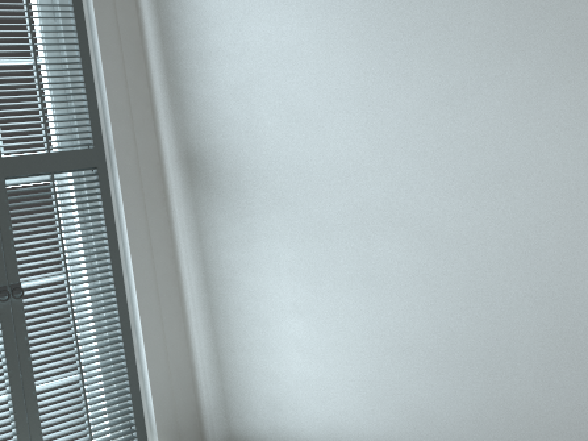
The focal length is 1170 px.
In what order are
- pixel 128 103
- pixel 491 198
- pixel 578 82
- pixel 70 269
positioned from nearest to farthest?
pixel 578 82, pixel 491 198, pixel 70 269, pixel 128 103

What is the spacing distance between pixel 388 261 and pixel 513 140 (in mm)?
524

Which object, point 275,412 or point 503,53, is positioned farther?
point 275,412

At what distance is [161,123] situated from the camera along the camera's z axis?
3.80m

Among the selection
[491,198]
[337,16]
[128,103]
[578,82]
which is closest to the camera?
[578,82]

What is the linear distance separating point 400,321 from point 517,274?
402 millimetres

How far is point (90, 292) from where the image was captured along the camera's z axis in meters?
3.56

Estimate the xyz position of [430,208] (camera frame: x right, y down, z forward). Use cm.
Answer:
(37, -3, 316)

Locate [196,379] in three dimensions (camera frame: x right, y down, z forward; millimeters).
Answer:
(-319, 519, 3835)

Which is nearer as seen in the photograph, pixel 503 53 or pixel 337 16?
pixel 503 53

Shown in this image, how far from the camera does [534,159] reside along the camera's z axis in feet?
9.64

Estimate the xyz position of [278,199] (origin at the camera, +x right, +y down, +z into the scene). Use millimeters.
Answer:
(-48, -64, 3507)

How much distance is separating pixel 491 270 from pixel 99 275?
1.27m

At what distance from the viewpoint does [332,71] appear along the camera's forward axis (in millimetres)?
3315

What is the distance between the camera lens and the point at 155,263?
12.4 feet

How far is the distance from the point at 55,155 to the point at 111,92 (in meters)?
0.33

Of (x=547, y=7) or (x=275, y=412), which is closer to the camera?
(x=547, y=7)

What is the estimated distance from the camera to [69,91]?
11.9 ft

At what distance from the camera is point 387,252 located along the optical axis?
3.27 meters

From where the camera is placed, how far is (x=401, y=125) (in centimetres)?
318

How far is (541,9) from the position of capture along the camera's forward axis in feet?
9.42

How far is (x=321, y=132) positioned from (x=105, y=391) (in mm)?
1032

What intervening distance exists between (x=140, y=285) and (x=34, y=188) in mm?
508
